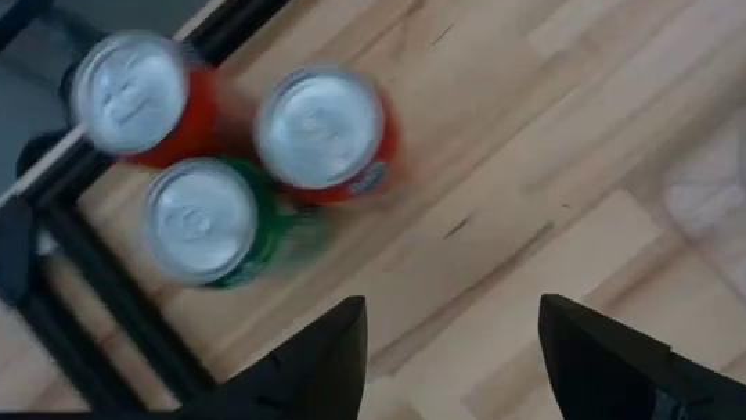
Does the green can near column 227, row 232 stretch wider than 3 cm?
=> Yes
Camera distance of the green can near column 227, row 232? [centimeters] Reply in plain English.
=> The camera is separated from the green can near column 227, row 232 by 19.9 cm.
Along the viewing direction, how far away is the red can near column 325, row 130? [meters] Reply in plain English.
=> From the lens, the red can near column 325, row 130 is about 0.196 m away.
